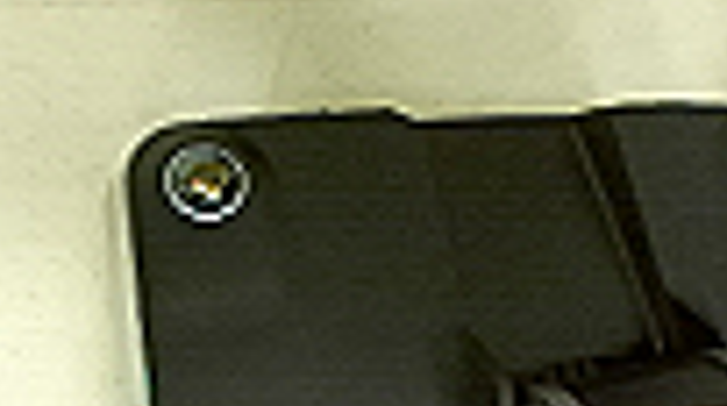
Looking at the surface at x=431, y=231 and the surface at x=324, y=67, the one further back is the surface at x=324, y=67.
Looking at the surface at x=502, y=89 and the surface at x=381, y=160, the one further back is the surface at x=502, y=89.
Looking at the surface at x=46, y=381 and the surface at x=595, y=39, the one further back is the surface at x=595, y=39.
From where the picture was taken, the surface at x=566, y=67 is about 91.1 cm away.
